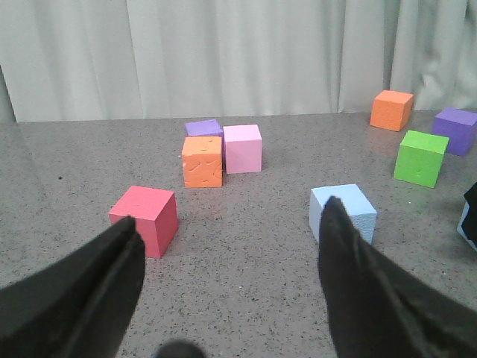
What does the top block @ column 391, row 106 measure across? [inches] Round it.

Roughly 3 inches.

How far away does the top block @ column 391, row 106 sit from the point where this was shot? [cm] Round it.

It's about 72 centimetres away.

